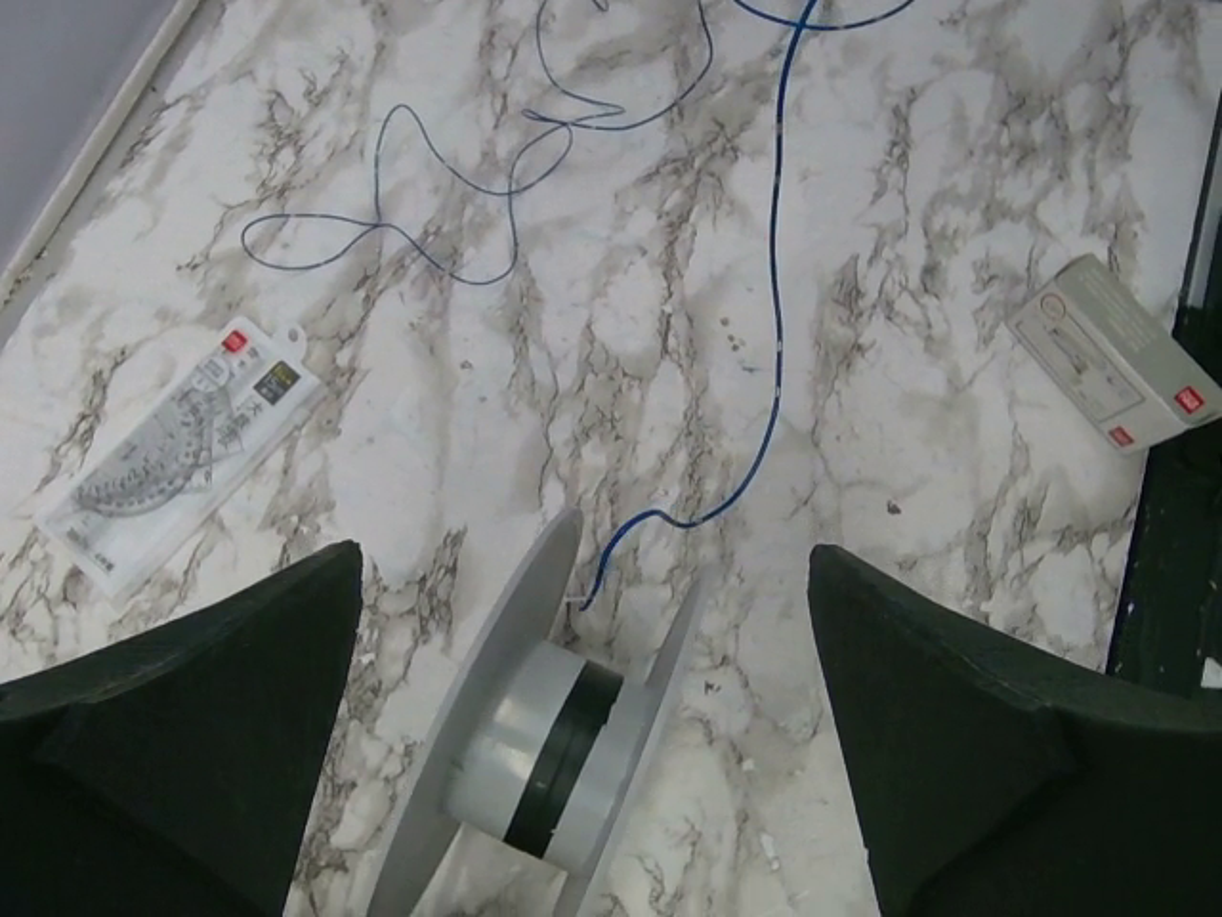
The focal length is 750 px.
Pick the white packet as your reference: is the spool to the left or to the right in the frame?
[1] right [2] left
[1]
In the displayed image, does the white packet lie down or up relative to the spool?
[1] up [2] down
[1]
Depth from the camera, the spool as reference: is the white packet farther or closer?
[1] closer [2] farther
[2]
